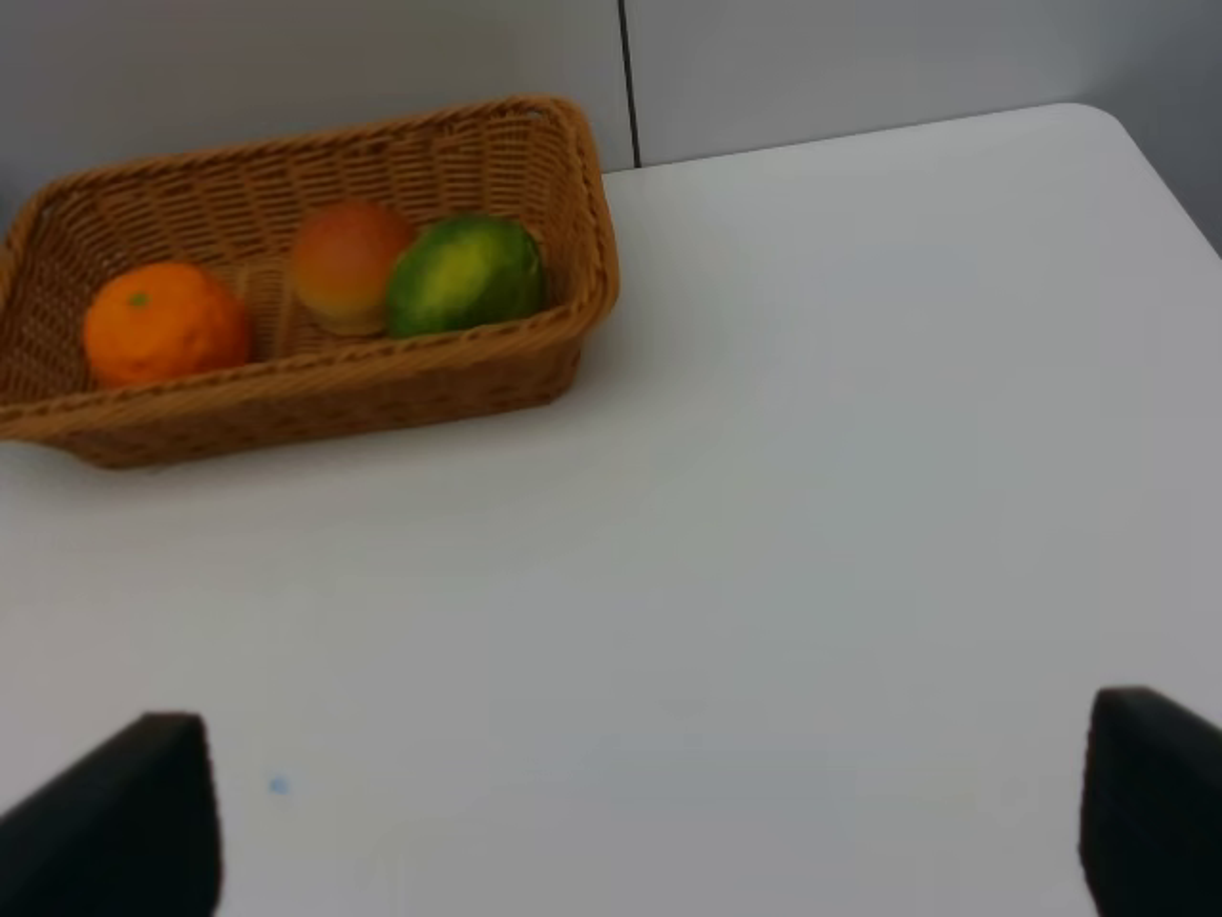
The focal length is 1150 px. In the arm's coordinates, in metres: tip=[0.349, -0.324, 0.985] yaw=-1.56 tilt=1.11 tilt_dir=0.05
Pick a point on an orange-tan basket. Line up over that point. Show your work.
Orange-tan basket: pixel (346, 383)
Where the gripper would land: below the image
Offset right in the image ~ -0.131 m
Offset up in the image ~ 0.282 m
Image right, in the arm's axes = (cos(yaw), sin(yaw)) = (cos(-1.56), sin(-1.56)) = (0.011, -1.000)
Image up, in the arm's axes = (-sin(yaw), cos(yaw)) = (1.000, 0.011)
Move = offset right * image right + offset up * image up = -0.131 * (0.011, -1.000) + 0.282 * (1.000, 0.011) = (0.281, 0.134) m
Target = tip + move = (0.349, -0.324) + (0.281, 0.134) = (0.630, -0.190) m
Distance to move = sqrt(0.281**2 + 0.134**2) = 0.311 m
Lined up to begin with (within 0.02 m)? 0.311 >= 0.02, so no
